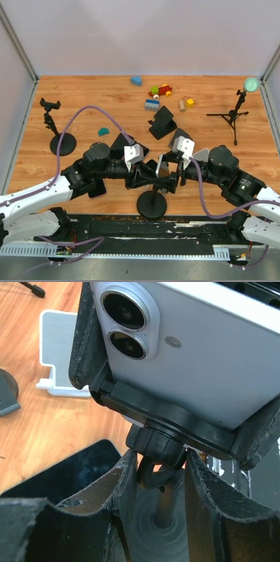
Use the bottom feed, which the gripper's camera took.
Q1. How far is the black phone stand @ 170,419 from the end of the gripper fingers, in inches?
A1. Around 1.6 inches, I'd say.

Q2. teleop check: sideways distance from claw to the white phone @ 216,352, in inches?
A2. From here, 0.7 inches right.

